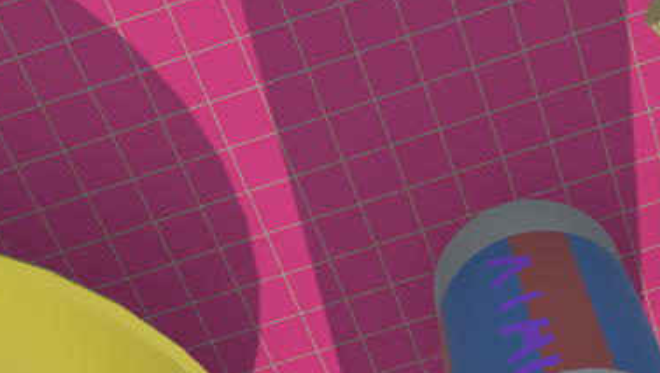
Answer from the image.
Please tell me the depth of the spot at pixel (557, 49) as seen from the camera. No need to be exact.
About 248 mm.
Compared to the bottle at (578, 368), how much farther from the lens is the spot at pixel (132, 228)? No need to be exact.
About 63 mm.
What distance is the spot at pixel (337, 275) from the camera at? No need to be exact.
About 271 mm.
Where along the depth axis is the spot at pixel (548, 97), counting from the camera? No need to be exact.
About 253 mm.
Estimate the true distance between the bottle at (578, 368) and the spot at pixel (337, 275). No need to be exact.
About 80 mm.
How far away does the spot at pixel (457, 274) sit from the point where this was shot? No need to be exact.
About 253 mm.
